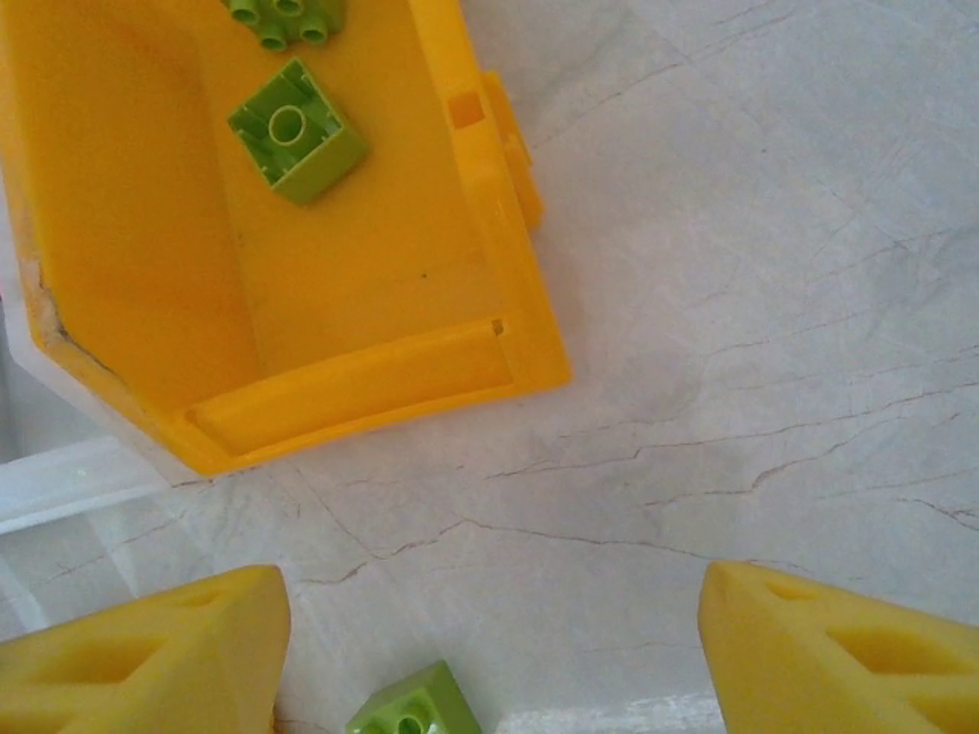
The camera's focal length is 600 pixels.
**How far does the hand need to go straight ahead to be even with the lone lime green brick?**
4.9 cm

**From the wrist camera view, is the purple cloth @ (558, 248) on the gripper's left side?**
I don't see the purple cloth anywhere in the frame.

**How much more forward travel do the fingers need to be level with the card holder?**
I can't see the card holder here.

